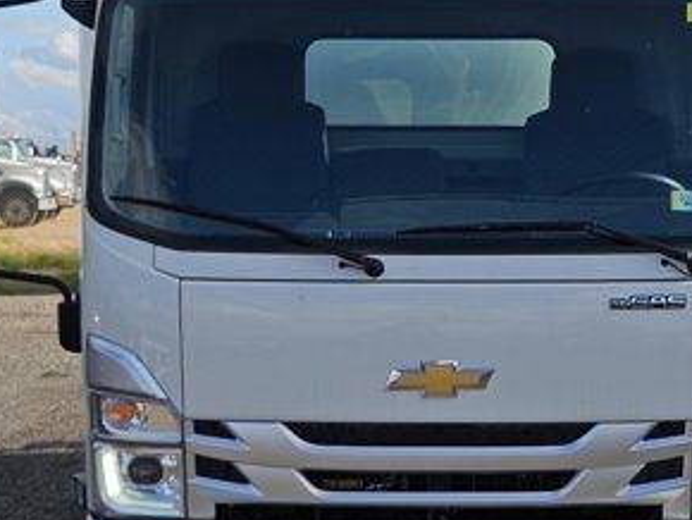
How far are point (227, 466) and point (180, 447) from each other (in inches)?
5.8

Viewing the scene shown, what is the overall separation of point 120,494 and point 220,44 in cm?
139

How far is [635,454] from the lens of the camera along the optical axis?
207 inches

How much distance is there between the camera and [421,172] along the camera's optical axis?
553cm

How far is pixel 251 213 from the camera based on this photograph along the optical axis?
5425 millimetres

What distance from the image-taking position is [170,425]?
534 cm

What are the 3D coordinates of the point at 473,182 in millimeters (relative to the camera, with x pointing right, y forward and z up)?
(381, 5488, 231)

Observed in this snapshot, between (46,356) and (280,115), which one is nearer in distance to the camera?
(280,115)

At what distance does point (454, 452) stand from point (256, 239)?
2.74 ft

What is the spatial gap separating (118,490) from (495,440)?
112 centimetres

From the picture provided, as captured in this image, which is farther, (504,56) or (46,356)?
(46,356)

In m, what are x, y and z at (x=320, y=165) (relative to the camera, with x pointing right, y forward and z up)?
(-0.07, 5.56, 0.28)

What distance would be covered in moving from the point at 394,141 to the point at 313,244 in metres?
0.61

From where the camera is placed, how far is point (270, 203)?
546 centimetres

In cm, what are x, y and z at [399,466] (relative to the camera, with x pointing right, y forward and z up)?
(15, 525, -59)

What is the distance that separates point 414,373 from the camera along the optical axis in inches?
206

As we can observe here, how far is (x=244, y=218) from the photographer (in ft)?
17.7

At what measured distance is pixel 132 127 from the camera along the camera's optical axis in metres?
5.60

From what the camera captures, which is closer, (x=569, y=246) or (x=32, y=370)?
(x=569, y=246)

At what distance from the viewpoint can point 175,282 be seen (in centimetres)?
531

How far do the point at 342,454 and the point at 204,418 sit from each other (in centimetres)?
41
